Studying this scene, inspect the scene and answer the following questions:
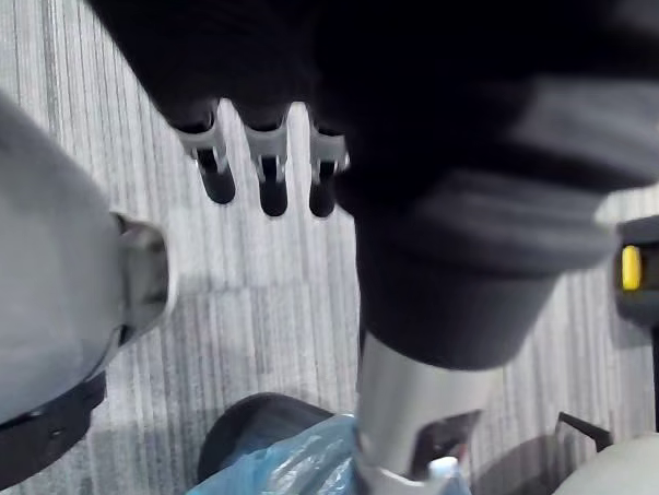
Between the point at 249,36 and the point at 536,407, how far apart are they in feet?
2.844

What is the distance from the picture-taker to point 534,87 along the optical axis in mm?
45

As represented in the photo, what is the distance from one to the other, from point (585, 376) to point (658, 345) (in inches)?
18.72

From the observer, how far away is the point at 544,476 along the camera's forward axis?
684 millimetres

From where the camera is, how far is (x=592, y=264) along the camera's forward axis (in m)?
0.062

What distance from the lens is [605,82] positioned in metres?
0.043

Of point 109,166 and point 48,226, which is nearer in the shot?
point 48,226

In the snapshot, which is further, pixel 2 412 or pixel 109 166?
pixel 109 166

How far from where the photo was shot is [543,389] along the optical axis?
27.97 inches

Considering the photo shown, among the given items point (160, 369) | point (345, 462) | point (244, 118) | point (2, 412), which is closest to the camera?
point (244, 118)

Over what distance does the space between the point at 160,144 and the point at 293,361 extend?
0.317 m

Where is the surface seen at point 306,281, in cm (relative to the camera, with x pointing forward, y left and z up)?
(46.8, 3.3, -4.9)

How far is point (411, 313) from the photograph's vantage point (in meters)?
0.066

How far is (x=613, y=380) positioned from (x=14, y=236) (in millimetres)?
1219

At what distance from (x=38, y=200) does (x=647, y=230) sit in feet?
4.381

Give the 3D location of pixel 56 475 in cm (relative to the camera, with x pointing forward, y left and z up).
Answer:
(32.1, 27.1, -22.7)

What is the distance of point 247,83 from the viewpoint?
77 millimetres

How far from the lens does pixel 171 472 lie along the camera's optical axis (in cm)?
36.7

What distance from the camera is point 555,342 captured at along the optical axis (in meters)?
0.752

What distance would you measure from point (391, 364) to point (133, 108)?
1.436 ft

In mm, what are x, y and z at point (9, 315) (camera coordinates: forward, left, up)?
(143, 137, -29)

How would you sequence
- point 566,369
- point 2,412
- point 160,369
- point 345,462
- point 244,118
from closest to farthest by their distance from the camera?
1. point 244,118
2. point 2,412
3. point 345,462
4. point 160,369
5. point 566,369

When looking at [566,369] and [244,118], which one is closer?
[244,118]
